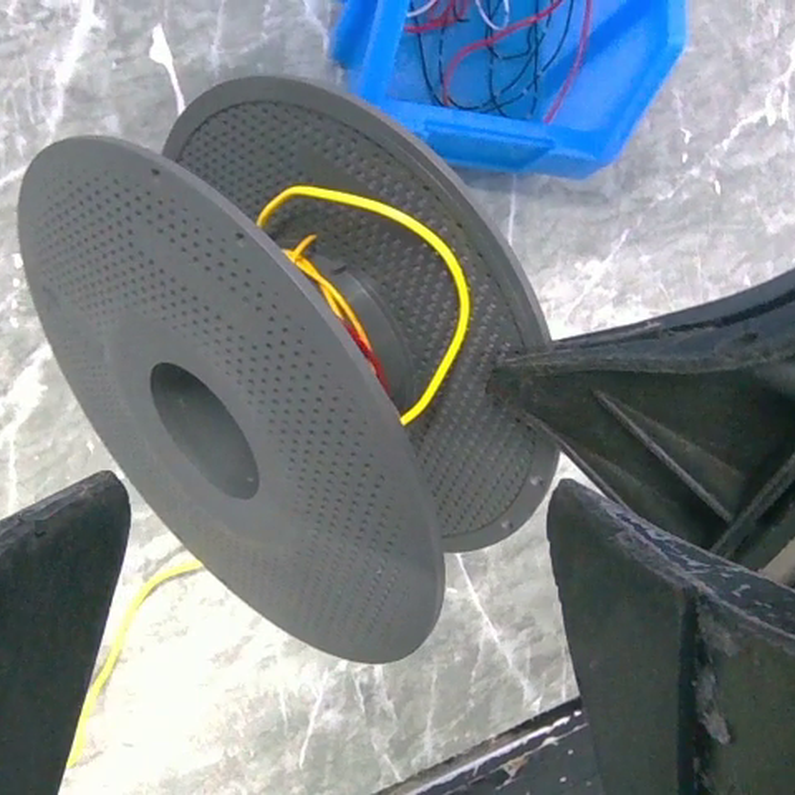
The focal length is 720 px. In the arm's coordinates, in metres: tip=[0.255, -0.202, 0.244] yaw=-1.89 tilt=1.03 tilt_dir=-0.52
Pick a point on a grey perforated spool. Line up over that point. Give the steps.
Grey perforated spool: pixel (229, 393)
Where the gripper would land: (283, 483)
Offset right in the image: about -0.015 m
Offset up in the image: about 0.024 m
Image right, in the arm's axes = (cos(yaw), sin(yaw)) = (cos(-1.89), sin(-1.89)) = (-0.314, -0.949)
Image up, in the arm's axes = (-sin(yaw), cos(yaw)) = (0.949, -0.314)
Move = offset right * image right + offset up * image up = -0.015 * (-0.314, -0.949) + 0.024 * (0.949, -0.314) = (0.027, 0.007) m
Goal = tip + move = (0.255, -0.202) + (0.027, 0.007) = (0.282, -0.195) m
Distance to move = sqrt(0.027^2 + 0.007^2) = 0.028 m
Lined up before the move (within 0.02 m)? 0.028 >= 0.02, so no
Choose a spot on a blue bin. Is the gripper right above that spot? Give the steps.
Blue bin: pixel (515, 144)
Where the gripper would land: (283, 483)
Offset right in the image: about 0.145 m
Offset up in the image: about 0.179 m
Image right, in the arm's axes = (cos(yaw), sin(yaw)) = (cos(-1.89), sin(-1.89)) = (-0.314, -0.949)
Image up, in the arm's axes = (-sin(yaw), cos(yaw)) = (0.949, -0.314)
Move = offset right * image right + offset up * image up = 0.145 * (-0.314, -0.949) + 0.179 * (0.949, -0.314) = (0.124, -0.194) m
Goal = tip + move = (0.255, -0.202) + (0.124, -0.194) = (0.379, -0.396) m
Distance to move = sqrt(0.124^2 + (-0.194)^2) = 0.230 m
Lined up (within 0.02 m)? 0.230 >= 0.02, so no
